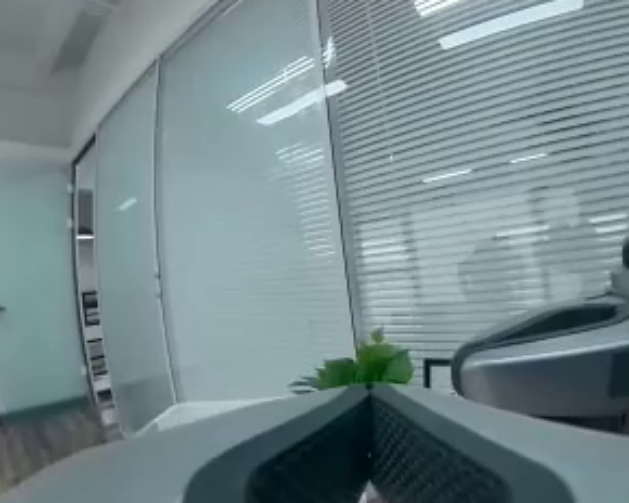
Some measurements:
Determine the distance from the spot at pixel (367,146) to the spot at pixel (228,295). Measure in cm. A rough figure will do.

About 76 centimetres

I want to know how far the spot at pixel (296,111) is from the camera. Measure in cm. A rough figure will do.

About 100 centimetres

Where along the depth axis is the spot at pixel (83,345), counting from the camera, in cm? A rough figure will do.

About 293 centimetres

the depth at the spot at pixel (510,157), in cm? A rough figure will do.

About 62 centimetres

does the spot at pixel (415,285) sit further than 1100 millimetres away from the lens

No

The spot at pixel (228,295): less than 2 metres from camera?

Yes

